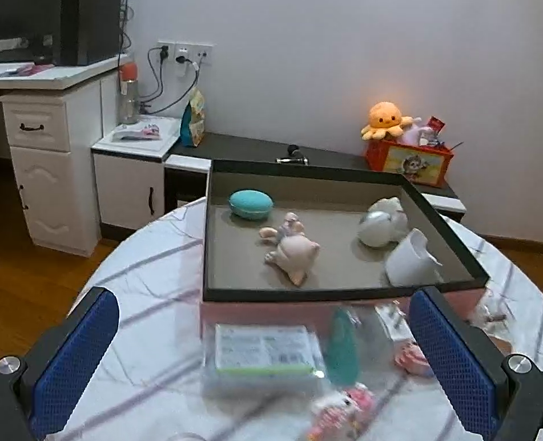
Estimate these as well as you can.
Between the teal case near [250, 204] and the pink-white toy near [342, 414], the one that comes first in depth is the pink-white toy.
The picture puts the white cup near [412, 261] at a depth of 33 cm.
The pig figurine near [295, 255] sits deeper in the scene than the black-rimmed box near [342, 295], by 6 cm.
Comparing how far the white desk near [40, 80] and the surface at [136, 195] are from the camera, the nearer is the white desk near [40, 80].
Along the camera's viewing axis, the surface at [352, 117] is 144 cm out.
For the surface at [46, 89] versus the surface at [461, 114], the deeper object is the surface at [461, 114].
